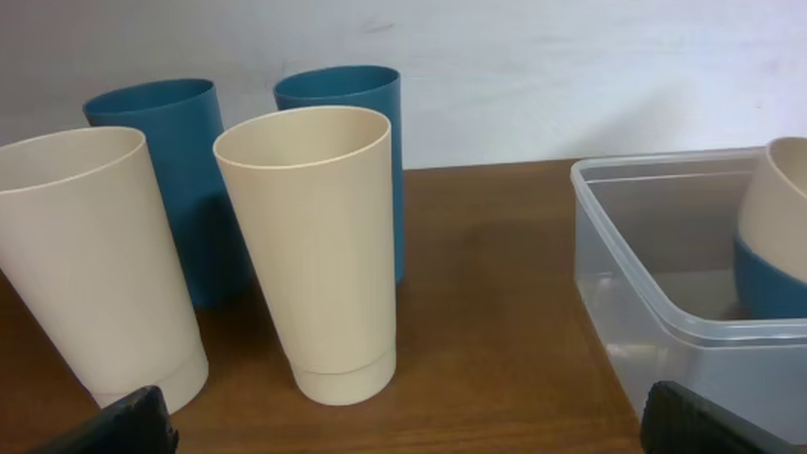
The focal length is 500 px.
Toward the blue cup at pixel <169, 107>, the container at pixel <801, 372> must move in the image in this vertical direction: up.
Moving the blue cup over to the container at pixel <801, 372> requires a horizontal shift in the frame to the right.
